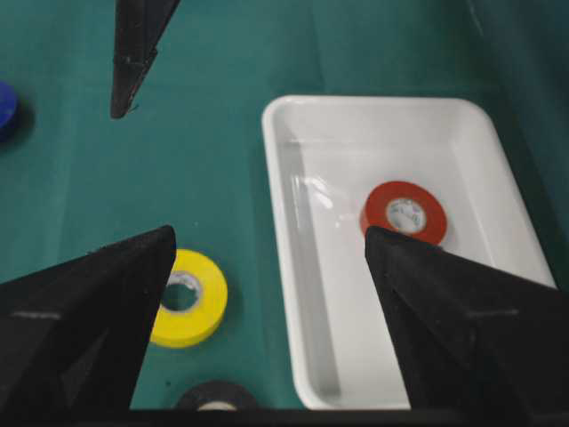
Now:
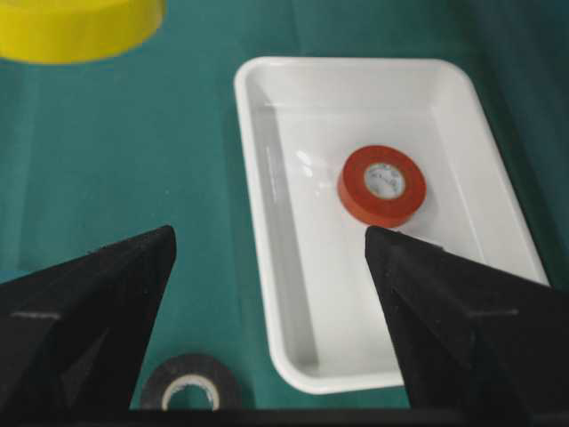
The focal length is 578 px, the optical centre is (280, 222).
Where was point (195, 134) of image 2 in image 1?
[223, 168]
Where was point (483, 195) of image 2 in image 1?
[502, 230]
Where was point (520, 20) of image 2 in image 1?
[539, 61]
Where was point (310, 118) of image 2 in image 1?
[334, 154]
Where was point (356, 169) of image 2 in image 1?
[379, 203]
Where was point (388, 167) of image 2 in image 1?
[409, 202]
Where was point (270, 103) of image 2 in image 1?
[296, 139]
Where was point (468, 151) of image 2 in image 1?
[487, 187]
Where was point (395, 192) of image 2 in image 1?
[416, 227]
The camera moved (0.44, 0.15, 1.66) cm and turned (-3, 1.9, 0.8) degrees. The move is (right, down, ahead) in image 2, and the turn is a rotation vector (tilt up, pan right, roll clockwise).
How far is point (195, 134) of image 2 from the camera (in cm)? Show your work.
Same point in image 1: (223, 168)
Lens distortion: small
With the camera's turn undone = (223, 168) rotated by (3, -1.9, -0.8) degrees = (202, 138)
Disparity in x = 202 - 195 = 7 px, too small to triangulate
Depth ~ 49.3 cm
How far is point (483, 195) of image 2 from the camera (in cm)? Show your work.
Same point in image 1: (502, 230)
Lens distortion: small
With the camera's turn undone = (502, 230) rotated by (3, -1.9, -0.8) degrees = (480, 197)
Disparity in x = 480 - 483 = -3 px, too small to triangulate
Depth ~ 49.4 cm
